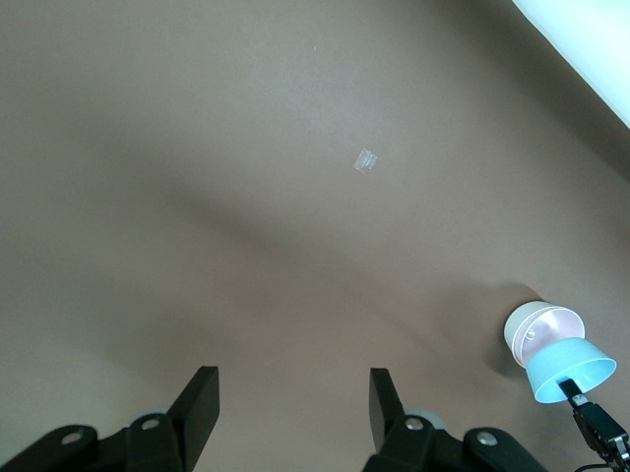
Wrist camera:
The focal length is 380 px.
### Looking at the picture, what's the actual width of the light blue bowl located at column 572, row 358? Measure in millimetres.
Around 66 mm, I'd say.

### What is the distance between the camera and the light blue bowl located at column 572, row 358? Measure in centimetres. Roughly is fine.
I'd estimate 52 cm.

